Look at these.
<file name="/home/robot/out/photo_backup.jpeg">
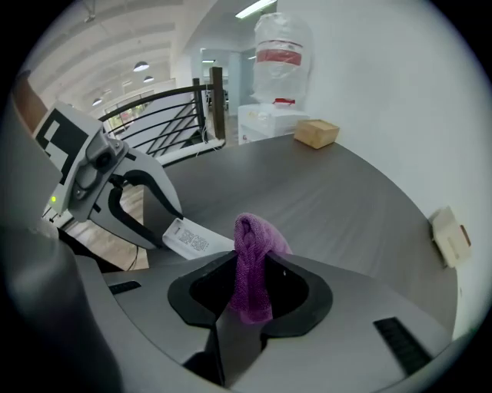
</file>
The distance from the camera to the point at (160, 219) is 17.8 centimeters.
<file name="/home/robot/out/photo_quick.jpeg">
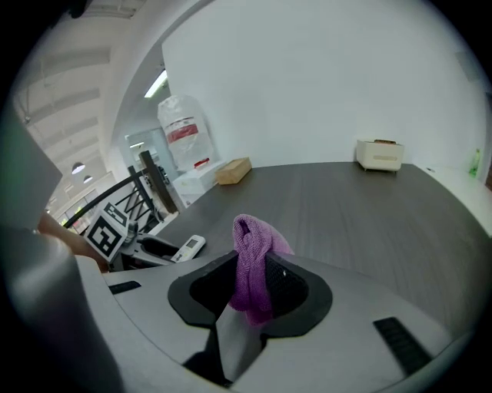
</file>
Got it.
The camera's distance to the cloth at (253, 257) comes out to 9.8 centimeters.
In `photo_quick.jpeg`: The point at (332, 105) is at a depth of 41.1 centimeters.
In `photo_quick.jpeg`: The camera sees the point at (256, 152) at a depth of 69.8 centimeters.
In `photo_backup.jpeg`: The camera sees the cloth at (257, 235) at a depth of 10.3 centimeters.
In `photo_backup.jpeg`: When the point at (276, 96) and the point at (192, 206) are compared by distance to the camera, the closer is the point at (192, 206).
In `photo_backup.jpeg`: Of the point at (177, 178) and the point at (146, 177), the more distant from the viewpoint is the point at (177, 178).
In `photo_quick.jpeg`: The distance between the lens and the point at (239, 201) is 42.4 centimeters.
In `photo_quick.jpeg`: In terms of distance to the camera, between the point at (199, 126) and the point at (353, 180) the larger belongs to the point at (199, 126).
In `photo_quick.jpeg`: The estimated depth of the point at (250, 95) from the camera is 53.0 centimeters.
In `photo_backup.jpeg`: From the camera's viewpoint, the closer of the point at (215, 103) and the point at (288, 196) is the point at (288, 196).
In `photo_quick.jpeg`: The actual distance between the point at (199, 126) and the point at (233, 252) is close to 72.2 centimeters.
